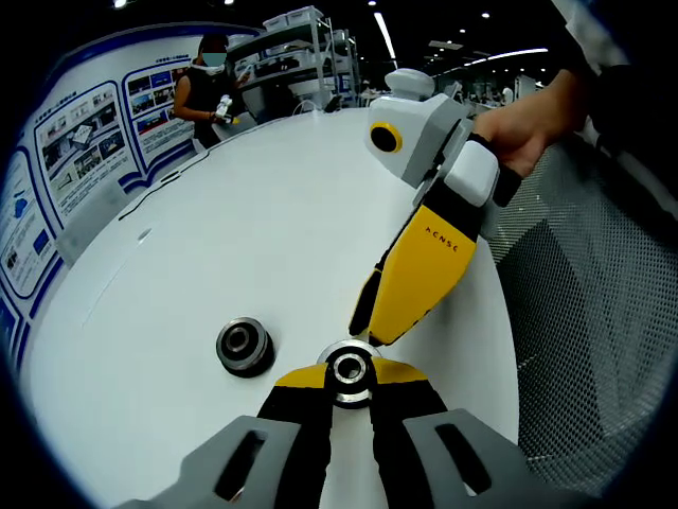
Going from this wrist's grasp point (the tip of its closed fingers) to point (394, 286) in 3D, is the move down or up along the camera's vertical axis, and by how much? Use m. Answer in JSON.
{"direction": "up", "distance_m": 0.049}

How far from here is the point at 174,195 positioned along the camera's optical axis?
0.480 meters

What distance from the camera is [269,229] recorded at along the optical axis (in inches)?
10.62

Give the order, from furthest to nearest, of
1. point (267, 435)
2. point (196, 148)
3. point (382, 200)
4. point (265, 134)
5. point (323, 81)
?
1. point (196, 148)
2. point (323, 81)
3. point (265, 134)
4. point (382, 200)
5. point (267, 435)

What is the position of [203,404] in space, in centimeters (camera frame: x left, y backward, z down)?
(10.6, -11.8, 10.9)

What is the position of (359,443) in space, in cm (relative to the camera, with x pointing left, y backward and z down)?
(-0.9, -10.0, 10.9)

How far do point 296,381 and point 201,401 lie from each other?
107 millimetres

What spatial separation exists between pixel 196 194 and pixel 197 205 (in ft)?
0.263

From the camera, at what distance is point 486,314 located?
15.2 centimetres

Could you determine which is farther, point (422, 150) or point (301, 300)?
point (301, 300)

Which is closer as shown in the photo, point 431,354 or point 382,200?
point 431,354

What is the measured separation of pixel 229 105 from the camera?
1062 mm

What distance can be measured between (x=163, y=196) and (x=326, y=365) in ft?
2.390

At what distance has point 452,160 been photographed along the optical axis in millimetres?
91

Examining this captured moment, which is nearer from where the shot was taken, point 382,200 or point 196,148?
point 382,200

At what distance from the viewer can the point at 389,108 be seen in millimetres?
129

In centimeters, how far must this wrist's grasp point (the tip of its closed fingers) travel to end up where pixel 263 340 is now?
6.4

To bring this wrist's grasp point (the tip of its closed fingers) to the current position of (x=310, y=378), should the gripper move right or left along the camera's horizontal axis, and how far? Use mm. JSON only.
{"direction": "left", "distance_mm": 19}

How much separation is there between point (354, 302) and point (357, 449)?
111 millimetres

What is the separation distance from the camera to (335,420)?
11.2cm

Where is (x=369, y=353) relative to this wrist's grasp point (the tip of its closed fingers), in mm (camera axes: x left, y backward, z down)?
(-11, -11, -2)

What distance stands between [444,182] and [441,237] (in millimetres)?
29

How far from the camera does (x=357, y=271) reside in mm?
202

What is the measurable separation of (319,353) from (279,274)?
94 millimetres

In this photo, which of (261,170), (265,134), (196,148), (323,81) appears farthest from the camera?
(196,148)

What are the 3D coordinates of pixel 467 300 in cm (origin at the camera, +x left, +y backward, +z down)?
(-10.2, -16.5, 3.4)

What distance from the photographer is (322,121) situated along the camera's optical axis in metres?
0.929
